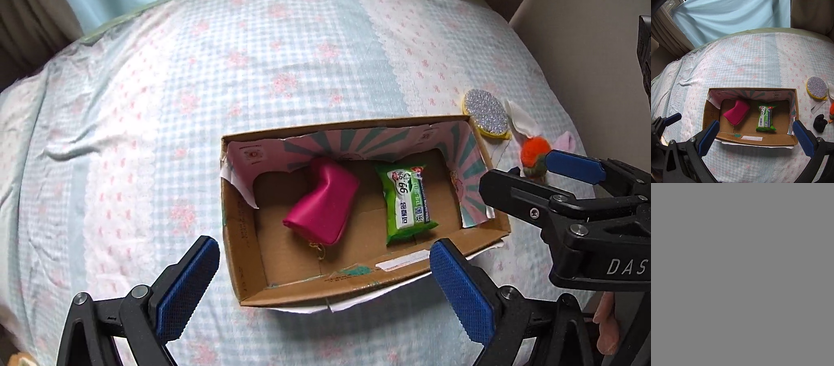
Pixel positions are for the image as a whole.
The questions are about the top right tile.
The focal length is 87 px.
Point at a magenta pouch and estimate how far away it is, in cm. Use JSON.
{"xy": [736, 114], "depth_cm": 30.1}
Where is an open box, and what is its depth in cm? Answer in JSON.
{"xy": [796, 112], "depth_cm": 22.0}
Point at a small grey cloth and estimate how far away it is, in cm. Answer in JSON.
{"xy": [817, 106], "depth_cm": 28.6}
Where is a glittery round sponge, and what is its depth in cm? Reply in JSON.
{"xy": [817, 88], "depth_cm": 29.1}
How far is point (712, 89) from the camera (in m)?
0.304
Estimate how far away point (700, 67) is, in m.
0.517
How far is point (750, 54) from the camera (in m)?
0.441
